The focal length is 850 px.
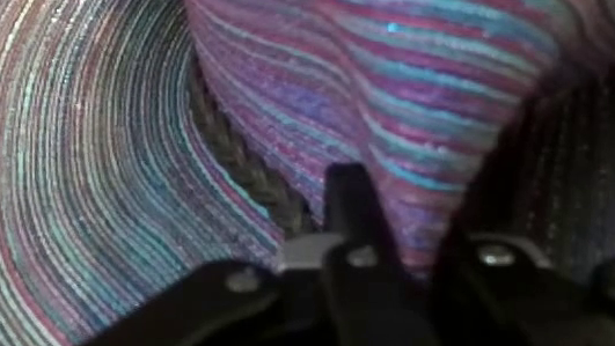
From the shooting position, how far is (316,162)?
0.17m

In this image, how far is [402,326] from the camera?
10.5 centimetres

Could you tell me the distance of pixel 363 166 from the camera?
0.17 metres

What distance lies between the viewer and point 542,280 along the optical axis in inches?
4.90

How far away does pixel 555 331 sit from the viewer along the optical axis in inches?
4.16

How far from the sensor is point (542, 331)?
0.11m

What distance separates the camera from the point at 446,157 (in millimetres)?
138

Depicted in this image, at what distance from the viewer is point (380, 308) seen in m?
0.11
